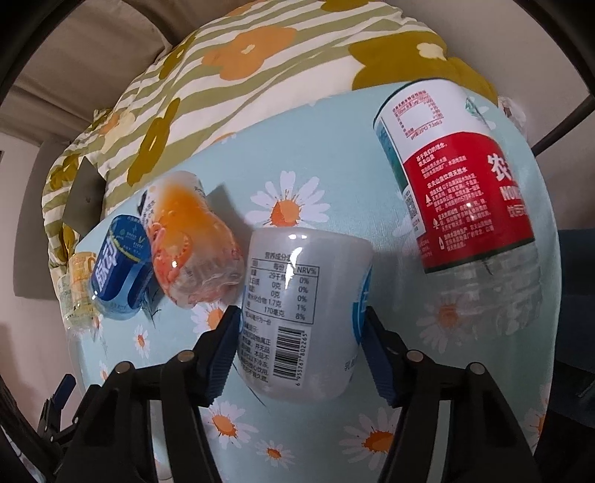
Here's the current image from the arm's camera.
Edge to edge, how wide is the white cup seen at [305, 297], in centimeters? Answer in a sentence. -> From the image, the width of the white cup seen at [305, 297] is estimated at 5.2 centimeters.
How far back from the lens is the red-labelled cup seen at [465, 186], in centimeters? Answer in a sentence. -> In this image, the depth of the red-labelled cup seen at [465, 186] is roughly 6.9 centimeters.
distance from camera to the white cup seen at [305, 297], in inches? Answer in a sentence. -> Along the camera's viewing axis, the white cup seen at [305, 297] is 3.2 inches out.
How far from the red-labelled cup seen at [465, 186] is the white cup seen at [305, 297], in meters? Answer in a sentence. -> Measured point to point, the white cup seen at [305, 297] and the red-labelled cup seen at [465, 186] are 0.077 meters apart.
